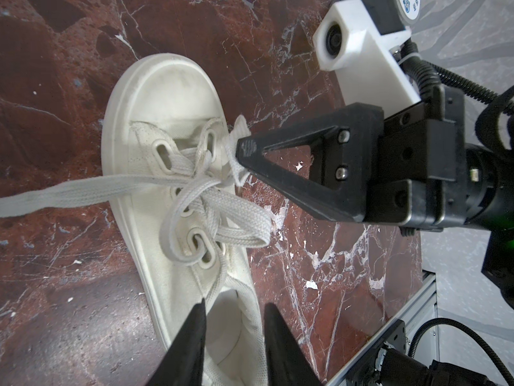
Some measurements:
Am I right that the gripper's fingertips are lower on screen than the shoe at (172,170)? Yes.
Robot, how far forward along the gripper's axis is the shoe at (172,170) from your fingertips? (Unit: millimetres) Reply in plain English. The approach depth from the fingertips to the shoe at (172,170) is about 77 mm.
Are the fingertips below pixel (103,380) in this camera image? No.
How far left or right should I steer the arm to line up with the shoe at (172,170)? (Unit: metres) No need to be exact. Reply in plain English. To line the gripper up with the shoe at (172,170), it needs to move 0.04 m to the left.
